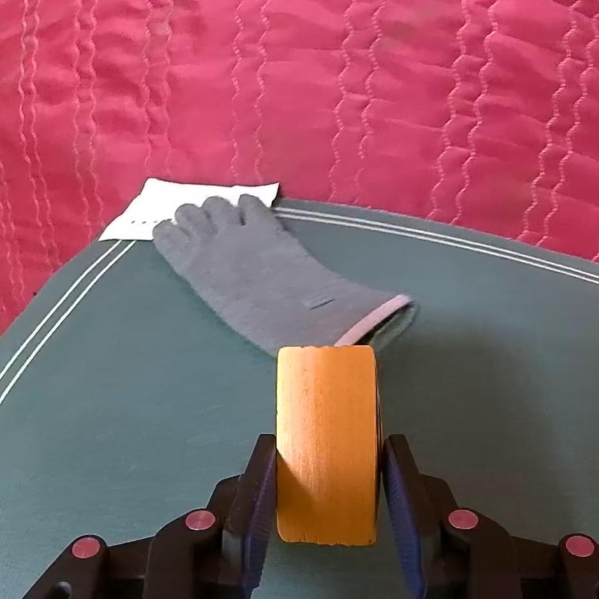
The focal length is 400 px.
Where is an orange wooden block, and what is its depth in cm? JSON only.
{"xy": [327, 399], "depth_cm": 10.9}
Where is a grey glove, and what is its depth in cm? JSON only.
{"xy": [238, 258], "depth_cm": 24.7}
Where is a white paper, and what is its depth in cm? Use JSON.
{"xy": [161, 198], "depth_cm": 33.2}
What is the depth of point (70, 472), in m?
0.15
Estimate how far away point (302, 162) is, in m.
0.34
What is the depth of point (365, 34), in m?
0.26
